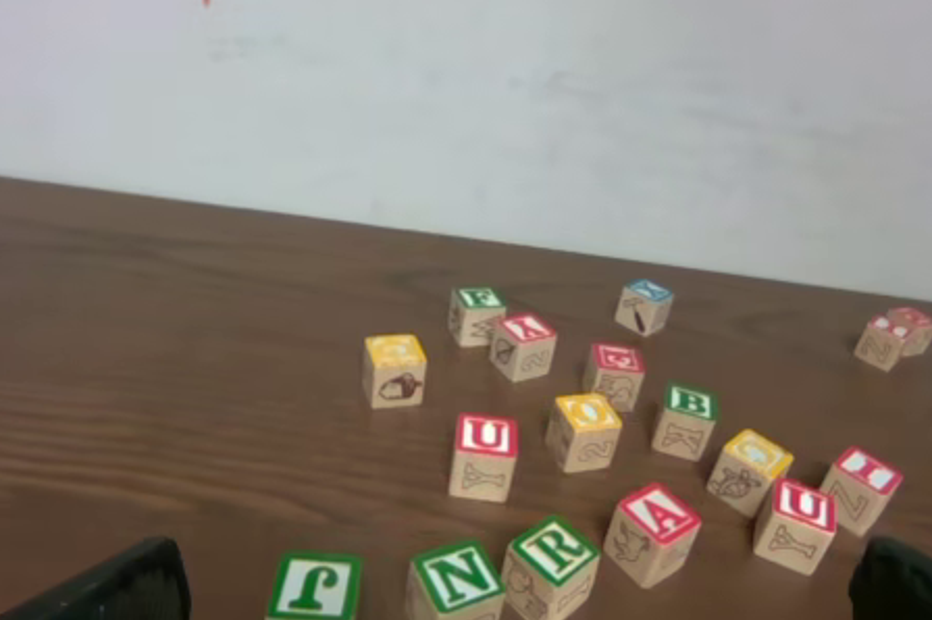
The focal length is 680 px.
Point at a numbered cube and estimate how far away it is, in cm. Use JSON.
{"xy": [317, 587], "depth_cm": 24.6}
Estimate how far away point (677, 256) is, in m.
0.643
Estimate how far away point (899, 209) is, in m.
0.629
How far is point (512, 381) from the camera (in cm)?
43.1
